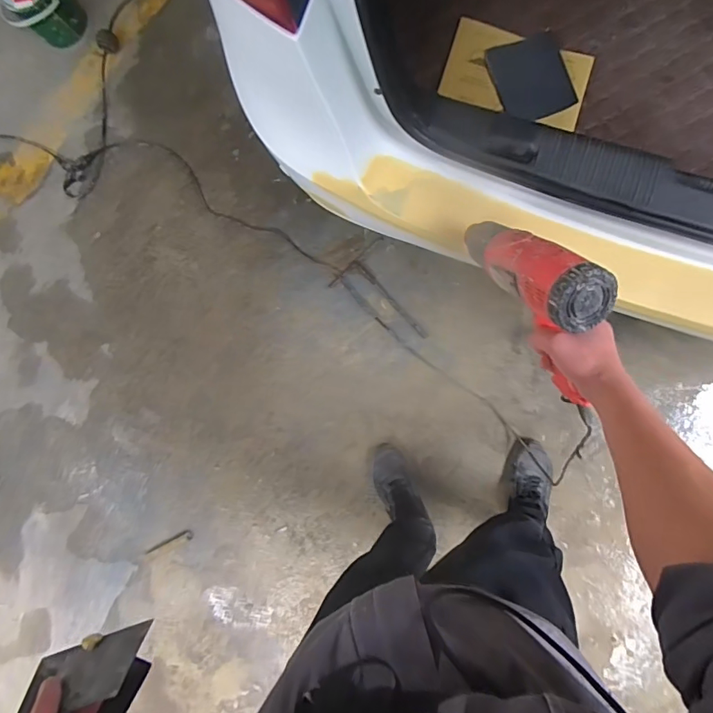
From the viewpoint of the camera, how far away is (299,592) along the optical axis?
1.40 meters

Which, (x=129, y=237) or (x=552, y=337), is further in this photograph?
(x=129, y=237)

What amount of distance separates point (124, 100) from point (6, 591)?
153.8cm

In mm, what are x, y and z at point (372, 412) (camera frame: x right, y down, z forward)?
(47, 161, 1354)

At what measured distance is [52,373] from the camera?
1.45 meters

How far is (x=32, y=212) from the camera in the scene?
1.45 meters

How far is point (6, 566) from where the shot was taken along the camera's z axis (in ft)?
4.86

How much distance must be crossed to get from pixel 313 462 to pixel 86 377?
73.0 cm

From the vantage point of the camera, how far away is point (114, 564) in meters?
1.41

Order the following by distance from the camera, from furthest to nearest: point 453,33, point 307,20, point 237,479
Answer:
point 237,479, point 453,33, point 307,20

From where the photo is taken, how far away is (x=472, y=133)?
2.132 ft

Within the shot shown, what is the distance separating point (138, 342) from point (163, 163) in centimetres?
54.1

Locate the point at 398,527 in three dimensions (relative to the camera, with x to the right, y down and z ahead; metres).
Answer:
(0.107, 0.428, 1.171)

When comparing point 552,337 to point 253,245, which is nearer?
point 552,337

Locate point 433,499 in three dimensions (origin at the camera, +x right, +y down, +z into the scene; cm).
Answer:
(21.8, 40.3, 131.8)

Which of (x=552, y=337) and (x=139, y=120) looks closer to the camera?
(x=552, y=337)

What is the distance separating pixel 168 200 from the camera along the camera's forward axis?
56.74 inches

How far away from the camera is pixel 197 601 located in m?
1.40

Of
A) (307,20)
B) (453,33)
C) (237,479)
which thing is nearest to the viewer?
(307,20)

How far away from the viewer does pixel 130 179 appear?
4.737 feet

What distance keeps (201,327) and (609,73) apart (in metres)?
1.14

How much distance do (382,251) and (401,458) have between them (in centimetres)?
58.3

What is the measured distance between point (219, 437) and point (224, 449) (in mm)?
39
